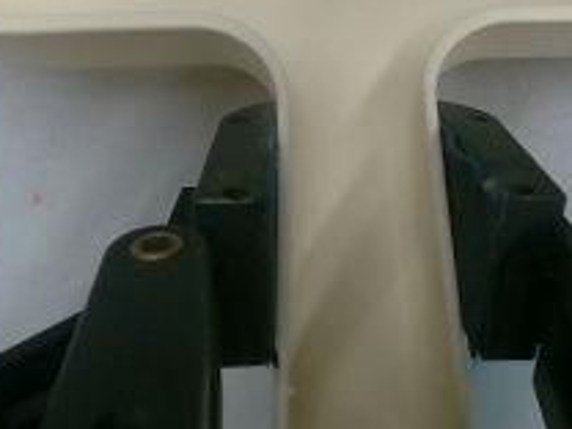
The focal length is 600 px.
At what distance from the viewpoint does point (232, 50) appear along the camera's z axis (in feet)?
0.32

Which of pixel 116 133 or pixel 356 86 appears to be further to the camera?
pixel 116 133

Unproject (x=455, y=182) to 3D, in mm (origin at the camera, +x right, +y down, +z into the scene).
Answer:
(25, -5, 88)

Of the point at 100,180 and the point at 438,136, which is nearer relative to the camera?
the point at 438,136

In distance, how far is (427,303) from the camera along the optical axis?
93 mm

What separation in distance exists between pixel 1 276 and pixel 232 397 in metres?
0.06

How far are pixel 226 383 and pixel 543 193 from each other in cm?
7.7

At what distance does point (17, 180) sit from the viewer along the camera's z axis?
13.4 cm

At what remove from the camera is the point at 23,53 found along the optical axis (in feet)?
0.33

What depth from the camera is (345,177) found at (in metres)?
0.10

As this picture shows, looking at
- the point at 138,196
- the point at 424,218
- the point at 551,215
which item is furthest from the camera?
the point at 138,196

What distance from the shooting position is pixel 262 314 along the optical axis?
0.265 ft

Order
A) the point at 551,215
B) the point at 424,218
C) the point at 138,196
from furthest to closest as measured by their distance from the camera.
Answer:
the point at 138,196
the point at 424,218
the point at 551,215

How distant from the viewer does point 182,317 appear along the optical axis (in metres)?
0.07

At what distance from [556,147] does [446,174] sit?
0.05 metres

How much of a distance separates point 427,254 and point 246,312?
3.1 centimetres

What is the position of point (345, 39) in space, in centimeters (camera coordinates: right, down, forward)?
(1.1, -3.2, 10.9)

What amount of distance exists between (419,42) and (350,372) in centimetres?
6.0

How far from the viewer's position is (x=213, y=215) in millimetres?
77

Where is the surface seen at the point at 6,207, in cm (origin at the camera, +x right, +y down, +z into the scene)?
(-6.0, -0.2, 13.3)

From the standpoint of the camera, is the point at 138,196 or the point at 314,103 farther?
the point at 138,196

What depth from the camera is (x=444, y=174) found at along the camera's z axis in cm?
9.1

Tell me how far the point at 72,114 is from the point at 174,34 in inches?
1.99
